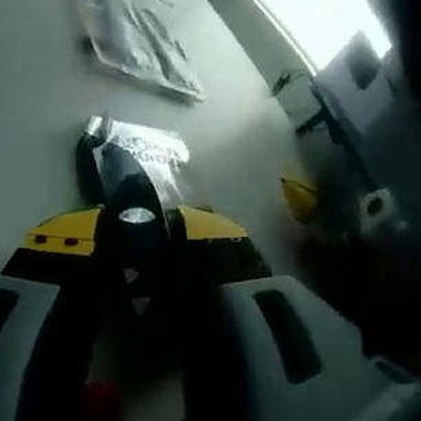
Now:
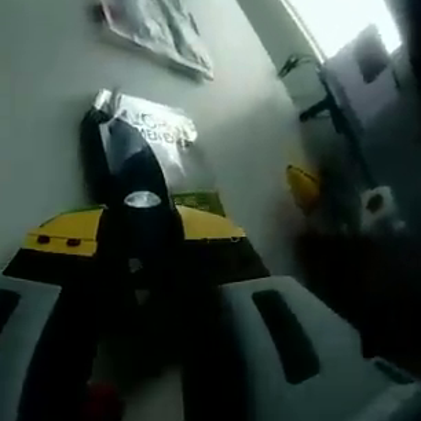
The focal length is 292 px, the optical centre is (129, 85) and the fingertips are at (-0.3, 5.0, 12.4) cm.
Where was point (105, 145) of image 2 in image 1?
[98, 167]
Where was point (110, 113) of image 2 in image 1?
[102, 138]
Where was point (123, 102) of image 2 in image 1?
[114, 128]
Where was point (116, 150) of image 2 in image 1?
[109, 172]
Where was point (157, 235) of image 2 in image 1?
[153, 245]
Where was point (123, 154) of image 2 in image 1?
[116, 176]
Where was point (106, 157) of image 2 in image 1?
[100, 178]
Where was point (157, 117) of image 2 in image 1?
[148, 140]
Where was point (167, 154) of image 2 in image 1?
[160, 174]
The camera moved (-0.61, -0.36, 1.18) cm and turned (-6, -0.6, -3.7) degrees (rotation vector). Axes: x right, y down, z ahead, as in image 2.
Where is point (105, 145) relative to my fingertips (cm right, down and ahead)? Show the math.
In image 1: (98, 167)
Lens distortion: too large to triangulate
Depth by eye: about 15.1 cm
Right of the camera = (x - centre x) * depth / focal length = (105 - 129) * 15.1 / 292 = -1.2 cm
Down from the camera = (y - centre y) * depth / focal length = (145 - 85) * 15.1 / 292 = 3.1 cm
From the fingertips = (right, down, depth) - fingertips = (-1.2, 3.1, 15.1) - (-0.3, 5.0, 12.4) = (-0.9, -1.9, 2.7) cm
Would closing now pinch that exact spot? no
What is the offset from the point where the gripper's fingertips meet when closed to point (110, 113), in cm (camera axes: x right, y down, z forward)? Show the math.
In image 1: (102, 138)
Lens distortion: small
Without the rotation = (102, 138) rotated by (6, 0.6, 3.7) degrees = (103, 105)
Parallax in y = 105 - 113 = -8 px, too small to triangulate
Depth by eye: about 17.4 cm
Right of the camera = (x - centre x) * depth / focal length = (110 - 129) * 17.4 / 292 = -1.1 cm
Down from the camera = (y - centre y) * depth / focal length = (113 - 85) * 17.4 / 292 = 1.7 cm
From the fingertips = (right, down, depth) - fingertips = (-1.1, 1.7, 17.4) - (-0.3, 5.0, 12.4) = (-0.8, -3.3, 5.0) cm
Would closing now pinch that exact spot? no
